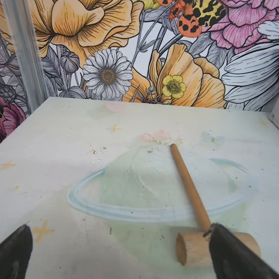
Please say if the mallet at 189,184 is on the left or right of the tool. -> right
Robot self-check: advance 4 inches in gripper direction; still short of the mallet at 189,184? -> Yes.
